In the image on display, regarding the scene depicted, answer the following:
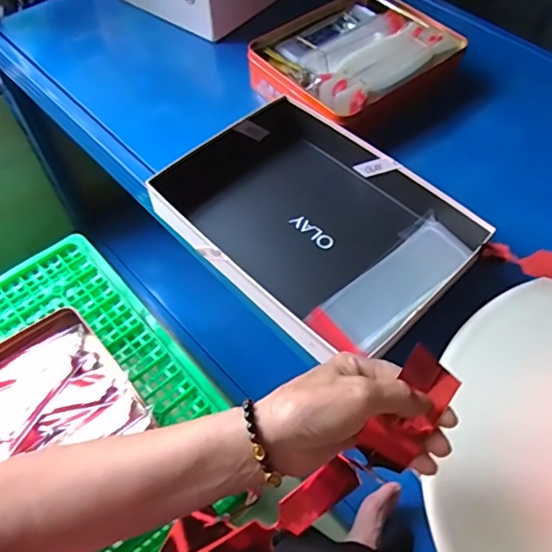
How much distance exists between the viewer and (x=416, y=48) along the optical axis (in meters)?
0.658

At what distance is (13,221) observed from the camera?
1289 millimetres

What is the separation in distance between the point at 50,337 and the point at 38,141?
50.5 centimetres

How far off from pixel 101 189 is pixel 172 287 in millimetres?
272

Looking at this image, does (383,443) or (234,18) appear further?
(234,18)

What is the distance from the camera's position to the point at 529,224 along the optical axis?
1.965ft

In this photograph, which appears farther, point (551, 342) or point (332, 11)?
point (332, 11)

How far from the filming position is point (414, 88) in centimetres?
64.3

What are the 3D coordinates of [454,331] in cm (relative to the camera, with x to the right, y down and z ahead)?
(17.2, 5.3, 49.0)

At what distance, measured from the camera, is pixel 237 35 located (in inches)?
32.68

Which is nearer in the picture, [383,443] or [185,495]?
[185,495]

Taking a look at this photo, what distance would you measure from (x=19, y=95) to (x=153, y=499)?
913mm

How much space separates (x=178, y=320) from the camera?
1218mm

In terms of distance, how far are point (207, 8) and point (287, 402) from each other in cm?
64.3

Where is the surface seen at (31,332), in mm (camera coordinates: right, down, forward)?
(-353, 81, 735)

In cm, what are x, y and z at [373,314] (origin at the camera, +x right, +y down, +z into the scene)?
(9.6, 3.8, 50.4)

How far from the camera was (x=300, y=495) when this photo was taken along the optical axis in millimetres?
550

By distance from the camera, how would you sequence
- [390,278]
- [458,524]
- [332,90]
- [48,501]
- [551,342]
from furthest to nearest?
[332,90]
[390,278]
[551,342]
[458,524]
[48,501]

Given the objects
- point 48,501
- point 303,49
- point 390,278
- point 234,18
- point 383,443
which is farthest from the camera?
point 234,18

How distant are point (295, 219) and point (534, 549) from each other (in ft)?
1.227

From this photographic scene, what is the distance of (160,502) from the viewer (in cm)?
30.3

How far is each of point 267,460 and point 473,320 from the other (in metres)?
0.282

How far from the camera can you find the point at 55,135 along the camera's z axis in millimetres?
1044
